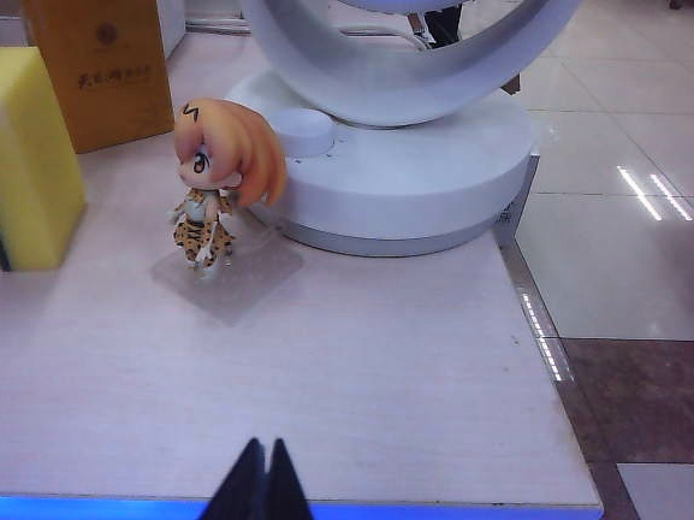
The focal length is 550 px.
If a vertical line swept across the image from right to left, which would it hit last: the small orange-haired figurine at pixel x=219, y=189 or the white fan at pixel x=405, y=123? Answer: the small orange-haired figurine
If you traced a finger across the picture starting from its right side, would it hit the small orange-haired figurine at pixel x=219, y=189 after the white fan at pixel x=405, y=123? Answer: yes
